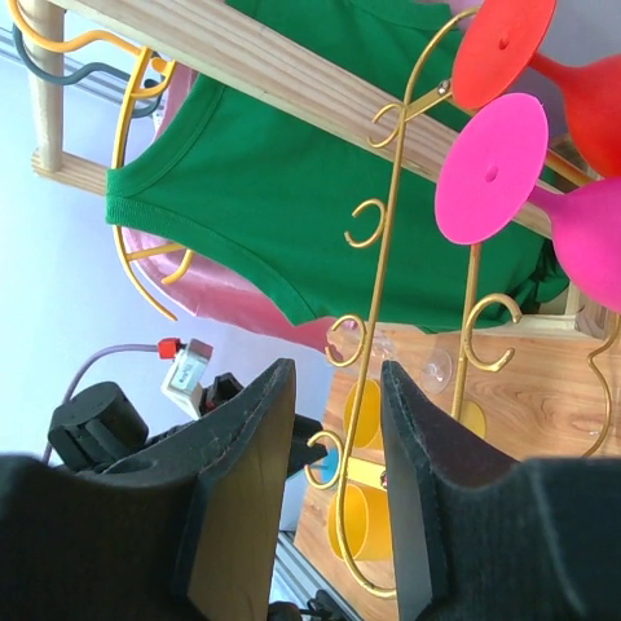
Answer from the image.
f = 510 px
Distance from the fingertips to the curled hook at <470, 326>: 10.6 cm.
